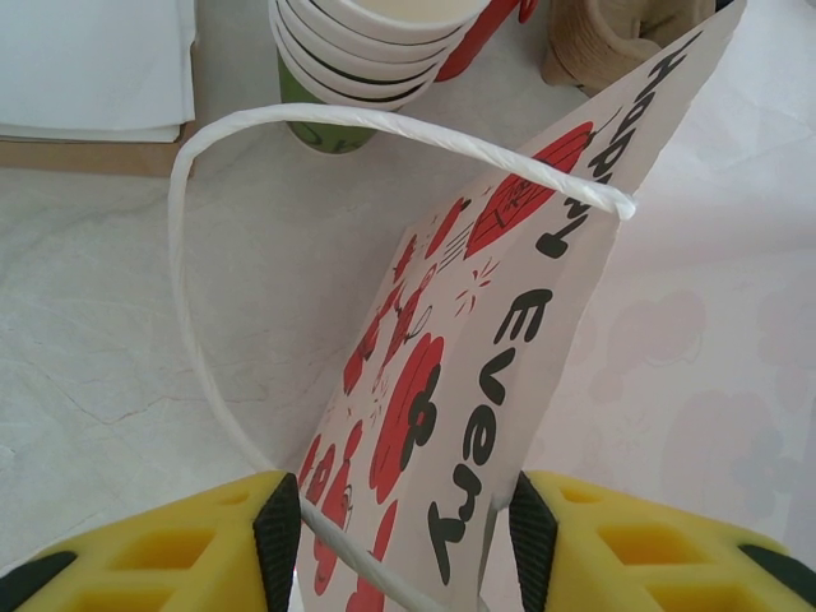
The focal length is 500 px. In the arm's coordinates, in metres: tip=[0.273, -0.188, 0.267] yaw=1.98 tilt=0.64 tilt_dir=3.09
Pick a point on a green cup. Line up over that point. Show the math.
Green cup: pixel (327, 139)
Going straight down, the gripper lands at: (282, 403)
Gap right in the picture ≈ 0.021 m
Gap up in the picture ≈ 0.163 m
Picture right, in the arm's axes = (cos(yaw), sin(yaw)) = (cos(1.98), sin(1.98)) = (-0.398, 0.917)
Picture up, in the arm's axes = (-sin(yaw), cos(yaw)) = (-0.917, -0.398)
Move = gap right * picture right + gap up * picture up = 0.021 * (-0.398, 0.917) + 0.163 * (-0.917, -0.398) = (-0.158, -0.046) m
Target = tip + move = (0.273, -0.188) + (-0.158, -0.046) = (0.115, -0.234) m
Distance to move = sqrt((-0.158)^2 + (-0.046)^2) = 0.165 m
Already lined up (within 0.02 m)? 0.165 >= 0.02, so no
